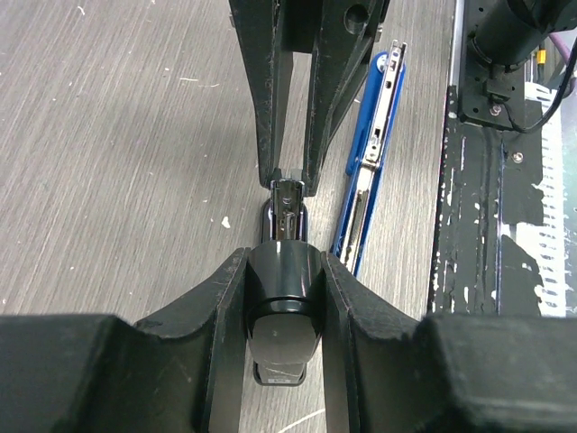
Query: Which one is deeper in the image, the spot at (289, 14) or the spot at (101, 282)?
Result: The farther one is the spot at (101, 282).
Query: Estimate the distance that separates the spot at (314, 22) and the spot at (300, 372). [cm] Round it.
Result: Around 16 centimetres.
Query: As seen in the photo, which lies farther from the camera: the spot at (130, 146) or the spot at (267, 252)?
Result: Farther: the spot at (130, 146)
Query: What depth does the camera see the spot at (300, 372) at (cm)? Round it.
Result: 15 centimetres from the camera.
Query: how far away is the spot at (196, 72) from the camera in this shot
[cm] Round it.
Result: Its depth is about 35 centimetres.
